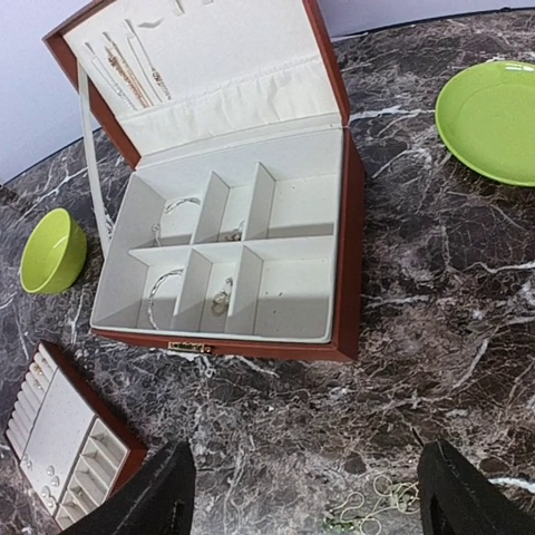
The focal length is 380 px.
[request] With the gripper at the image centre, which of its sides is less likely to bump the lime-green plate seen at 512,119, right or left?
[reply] Left.
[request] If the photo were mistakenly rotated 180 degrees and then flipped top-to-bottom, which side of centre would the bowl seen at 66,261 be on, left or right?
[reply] Right.
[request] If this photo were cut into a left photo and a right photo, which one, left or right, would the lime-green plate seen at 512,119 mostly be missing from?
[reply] Left.
